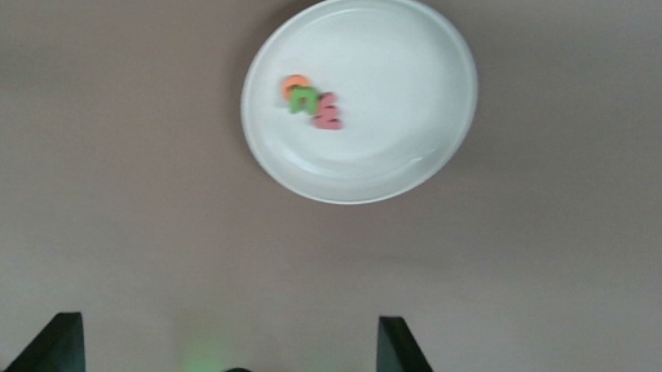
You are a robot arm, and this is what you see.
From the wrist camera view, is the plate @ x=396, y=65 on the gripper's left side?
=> no
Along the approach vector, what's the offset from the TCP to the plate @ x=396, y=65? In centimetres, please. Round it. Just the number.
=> 28
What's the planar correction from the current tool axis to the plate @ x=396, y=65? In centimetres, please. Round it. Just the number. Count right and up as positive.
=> 12, 10
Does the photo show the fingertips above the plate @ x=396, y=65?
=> no
